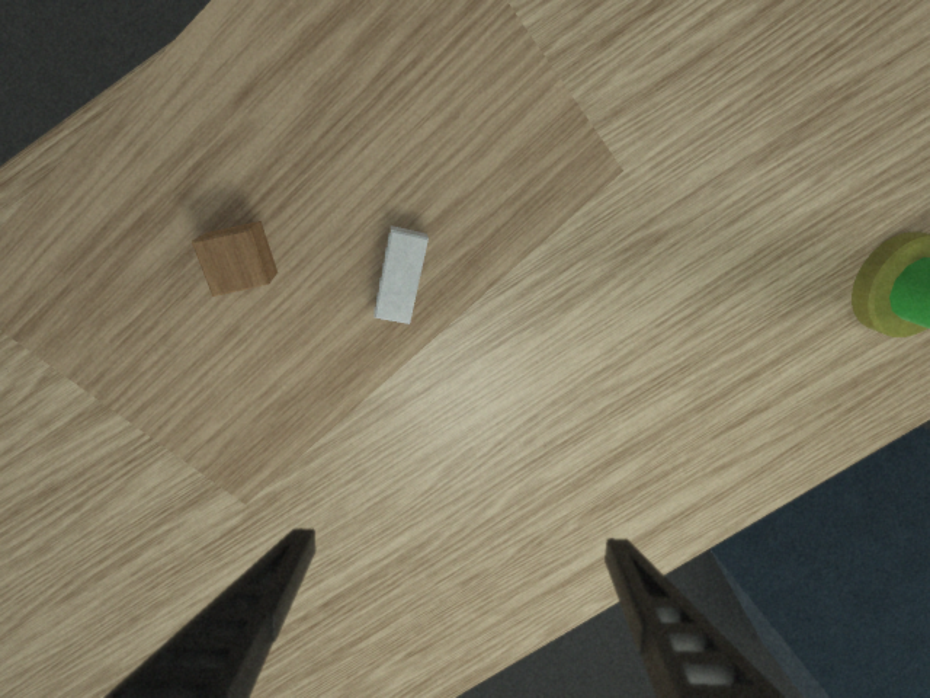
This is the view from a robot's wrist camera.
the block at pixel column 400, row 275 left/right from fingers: 4.8cm left
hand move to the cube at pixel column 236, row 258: 15.0cm left, 4.4cm up and 24.2cm forward
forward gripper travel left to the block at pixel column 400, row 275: 27.7cm
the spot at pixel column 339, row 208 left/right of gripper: left
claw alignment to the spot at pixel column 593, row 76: 8.8cm right and 16.4cm up
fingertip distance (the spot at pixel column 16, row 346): 41.6cm
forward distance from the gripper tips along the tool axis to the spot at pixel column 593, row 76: 30.7cm
